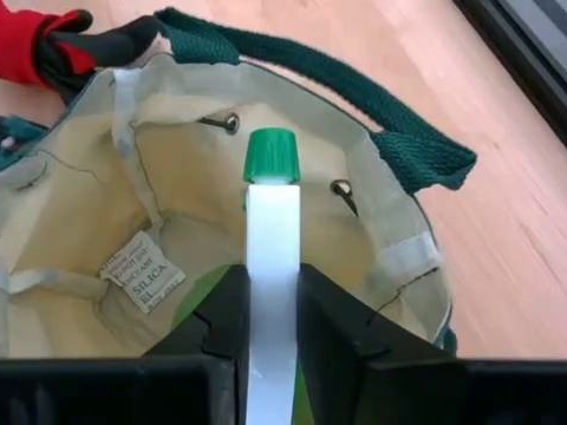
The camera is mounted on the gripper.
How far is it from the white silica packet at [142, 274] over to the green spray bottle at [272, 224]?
151 millimetres.
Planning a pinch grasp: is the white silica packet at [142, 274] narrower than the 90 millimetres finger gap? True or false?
True.
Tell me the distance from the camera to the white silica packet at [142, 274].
231 millimetres.
